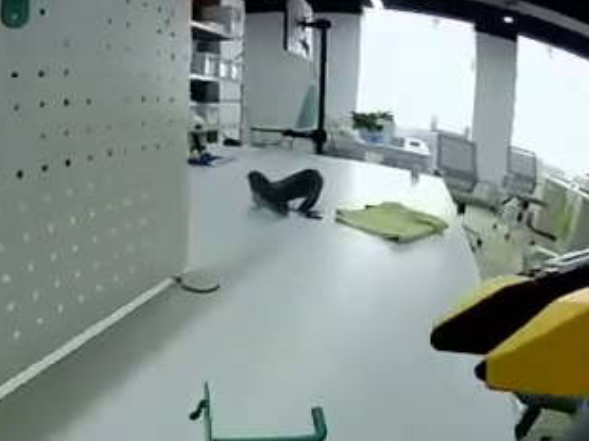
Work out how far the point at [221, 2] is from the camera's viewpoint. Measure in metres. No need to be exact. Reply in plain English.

Seen from the camera, the point at [221, 2] lies at a depth of 4.5 meters.

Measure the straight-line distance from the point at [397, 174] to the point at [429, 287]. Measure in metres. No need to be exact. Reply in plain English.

Taking depth into account, the point at [397, 174] and the point at [429, 287] are 1.2 meters apart.

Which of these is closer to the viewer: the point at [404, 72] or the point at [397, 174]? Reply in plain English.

Of the point at [404, 72] and the point at [397, 174], the lower depth value goes to the point at [397, 174].

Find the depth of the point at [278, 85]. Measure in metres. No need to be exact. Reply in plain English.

The depth of the point at [278, 85] is 5.0 meters.

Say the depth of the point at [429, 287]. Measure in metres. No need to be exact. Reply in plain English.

The camera sees the point at [429, 287] at a depth of 0.6 meters.

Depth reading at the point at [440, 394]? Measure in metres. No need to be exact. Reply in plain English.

The estimated depth of the point at [440, 394] from the camera is 0.3 meters.

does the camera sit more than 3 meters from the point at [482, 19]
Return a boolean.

true

